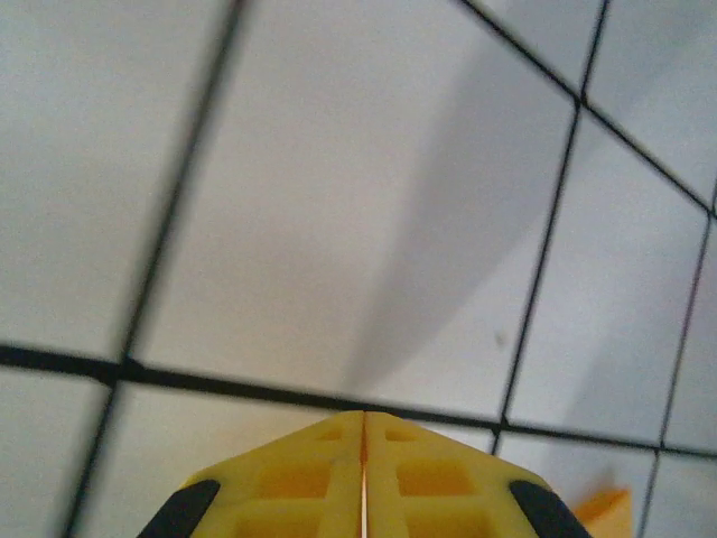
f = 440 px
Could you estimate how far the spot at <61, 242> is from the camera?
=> 0.069 metres
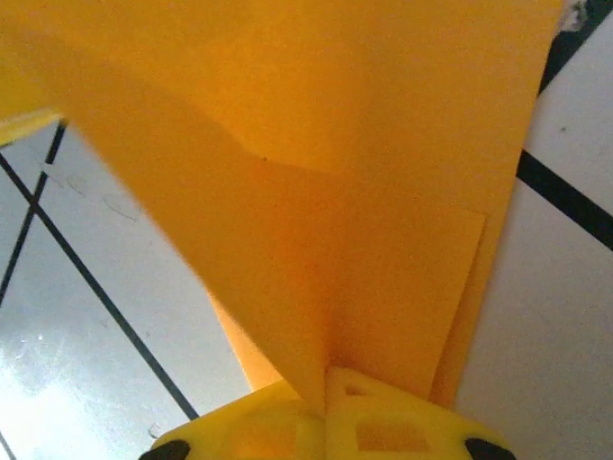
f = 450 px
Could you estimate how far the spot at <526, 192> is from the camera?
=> 0.072 metres
